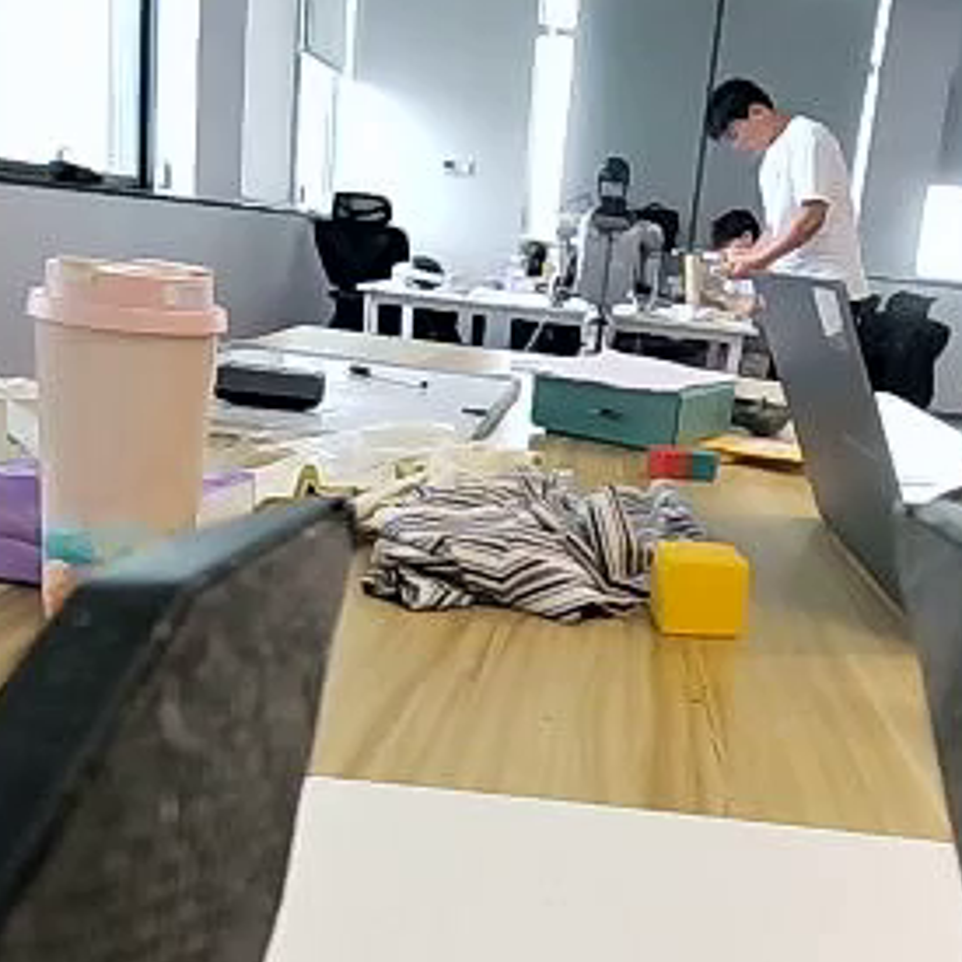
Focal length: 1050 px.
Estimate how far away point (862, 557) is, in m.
0.735
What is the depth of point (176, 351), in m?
0.510
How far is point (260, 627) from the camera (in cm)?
8.0
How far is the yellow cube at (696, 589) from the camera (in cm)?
57.0
